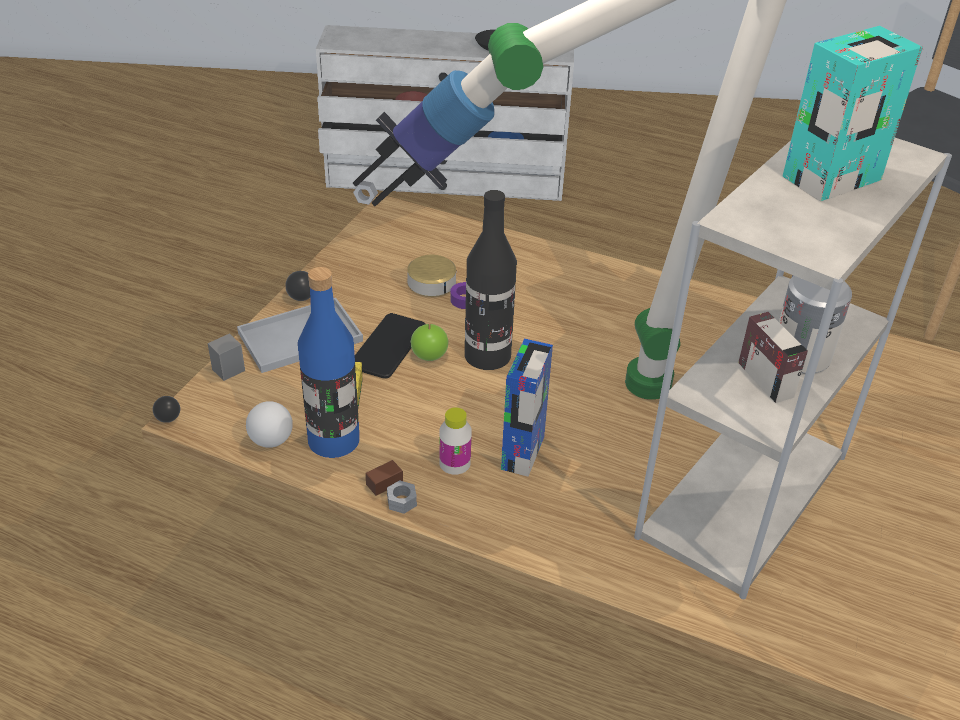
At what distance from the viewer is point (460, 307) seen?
6.012 ft

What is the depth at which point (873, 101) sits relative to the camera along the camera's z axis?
3.660 ft

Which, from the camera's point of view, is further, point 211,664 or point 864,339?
point 211,664

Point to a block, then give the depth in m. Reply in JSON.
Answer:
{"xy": [383, 477], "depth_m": 1.495}

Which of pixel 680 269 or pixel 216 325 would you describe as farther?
pixel 216 325

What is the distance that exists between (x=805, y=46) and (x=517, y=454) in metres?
2.834

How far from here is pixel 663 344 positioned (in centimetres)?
160.3

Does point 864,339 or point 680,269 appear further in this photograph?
point 680,269

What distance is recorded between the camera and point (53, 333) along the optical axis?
9.210ft

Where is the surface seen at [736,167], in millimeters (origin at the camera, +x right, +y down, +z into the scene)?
(850, -638, 3558)

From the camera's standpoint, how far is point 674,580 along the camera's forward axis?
1.406 m

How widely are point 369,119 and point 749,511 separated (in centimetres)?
199.8

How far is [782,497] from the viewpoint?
150.3cm

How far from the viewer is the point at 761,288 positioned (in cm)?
304.6

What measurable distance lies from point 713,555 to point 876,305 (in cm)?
181.8

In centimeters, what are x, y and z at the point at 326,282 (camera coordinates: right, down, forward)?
(-19.8, -10.0, 138.5)

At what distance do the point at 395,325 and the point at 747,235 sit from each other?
788 mm

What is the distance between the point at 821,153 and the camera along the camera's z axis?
1146 millimetres

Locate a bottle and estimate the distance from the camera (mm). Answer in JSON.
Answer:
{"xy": [328, 373], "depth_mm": 1452}
